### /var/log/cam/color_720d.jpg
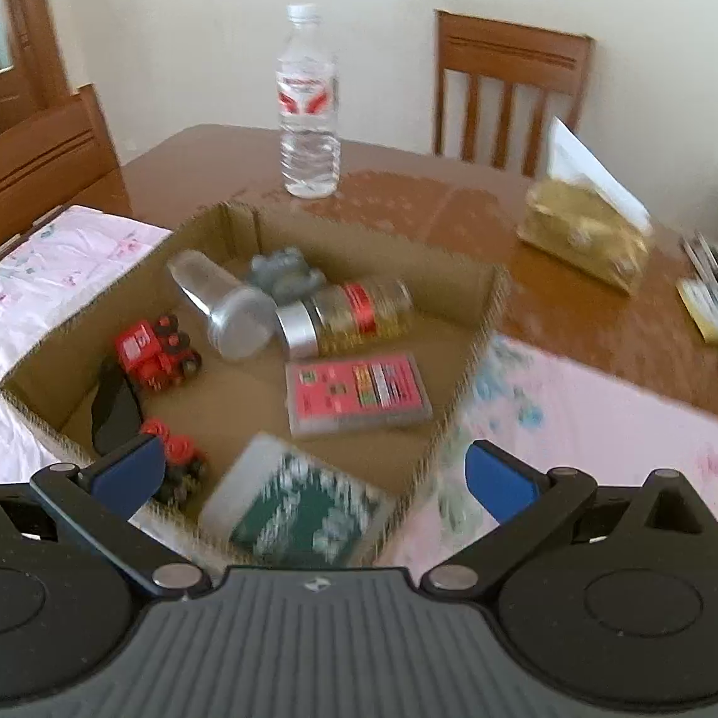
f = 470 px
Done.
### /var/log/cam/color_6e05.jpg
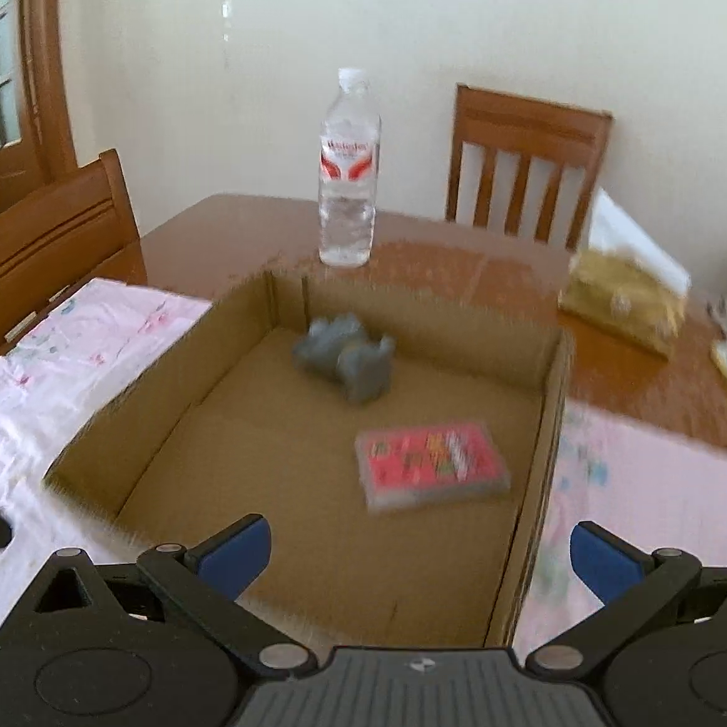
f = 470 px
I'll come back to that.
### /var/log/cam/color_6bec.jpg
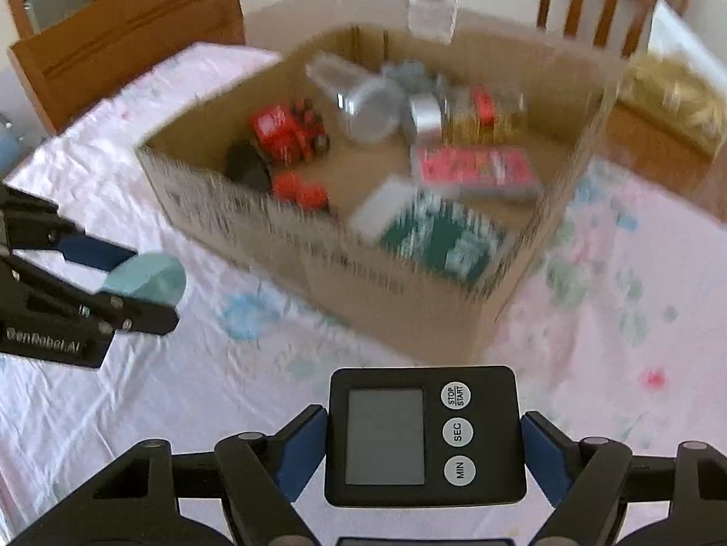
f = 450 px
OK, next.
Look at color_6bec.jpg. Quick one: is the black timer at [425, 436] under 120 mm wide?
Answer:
yes
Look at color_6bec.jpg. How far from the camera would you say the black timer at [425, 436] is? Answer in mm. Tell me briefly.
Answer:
It's 125 mm away.
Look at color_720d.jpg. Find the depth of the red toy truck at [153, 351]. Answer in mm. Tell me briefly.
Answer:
Looks like 304 mm.
